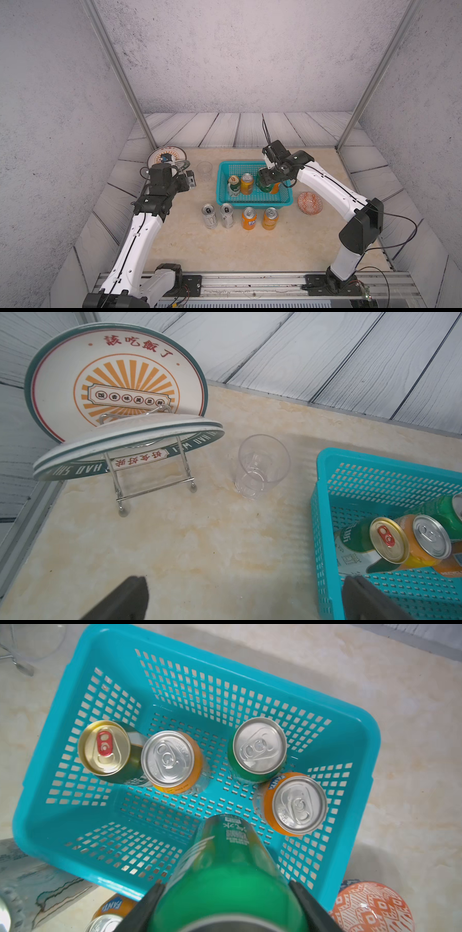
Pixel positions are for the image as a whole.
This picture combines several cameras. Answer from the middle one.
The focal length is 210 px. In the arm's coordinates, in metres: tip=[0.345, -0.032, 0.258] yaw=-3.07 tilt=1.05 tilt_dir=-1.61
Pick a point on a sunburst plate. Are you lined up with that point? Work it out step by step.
Sunburst plate: at (111, 381)
Where the gripper would land, going straight down: (203, 596)
Error right in the picture ≈ -0.136 m
Error up in the picture ≈ 0.199 m
Picture right, in the arm's axes = (cos(yaw), sin(yaw)) = (cos(-3.07), sin(-3.07)) = (-0.997, -0.072)
Picture up, in the arm's axes = (-sin(yaw), cos(yaw)) = (0.072, -0.997)
Move = error right · picture right + error up · picture up = -0.136 · (-0.997, -0.072) + 0.199 · (0.072, -0.997) = (0.150, -0.189) m
Target = tip + move = (0.345, -0.032) + (0.150, -0.189) = (0.495, -0.221) m
Length of the move = √(0.150² + (-0.189)²) = 0.241 m
Lined up (within 0.02 m)? 0.241 ≥ 0.02, so no
